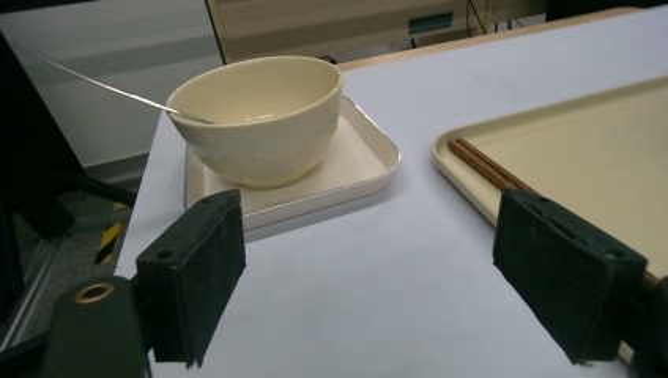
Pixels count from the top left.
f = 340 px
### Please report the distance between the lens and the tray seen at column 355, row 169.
Estimated at 258 mm.

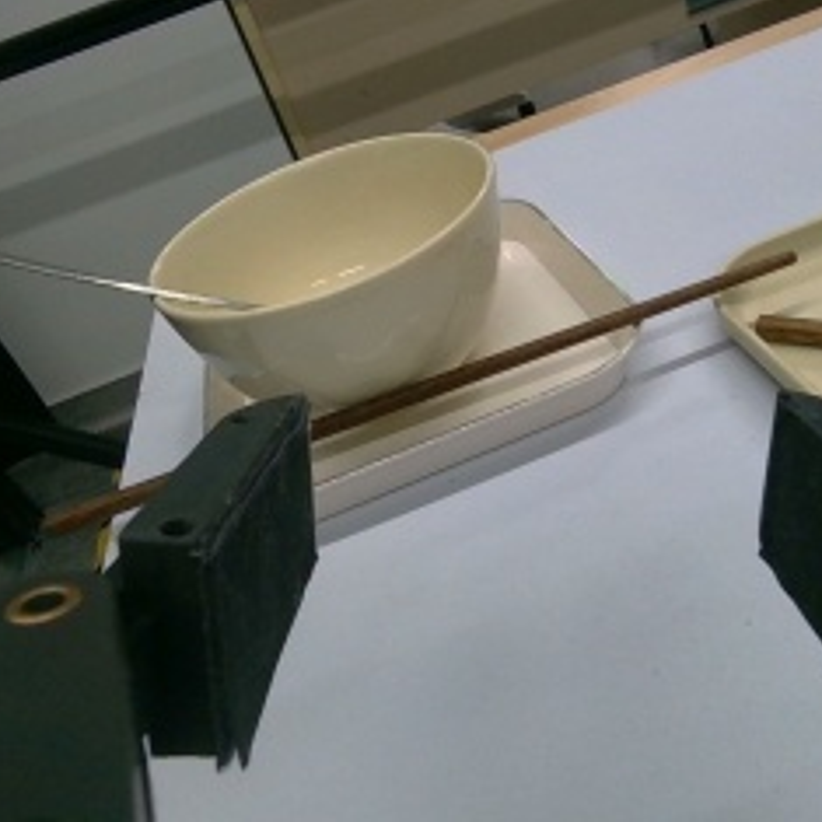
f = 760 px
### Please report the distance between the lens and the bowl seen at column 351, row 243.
Estimated at 303 mm.

